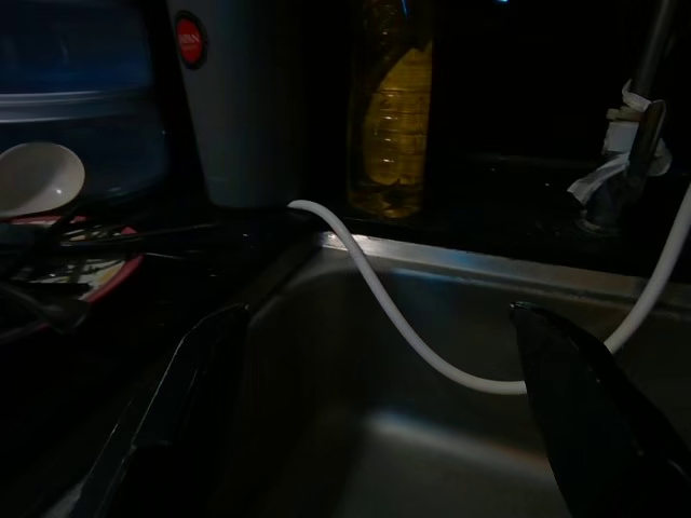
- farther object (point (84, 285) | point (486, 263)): Point (486, 263)
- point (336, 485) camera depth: 411 mm
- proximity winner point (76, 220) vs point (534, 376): Point (534, 376)
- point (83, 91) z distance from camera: 419 mm
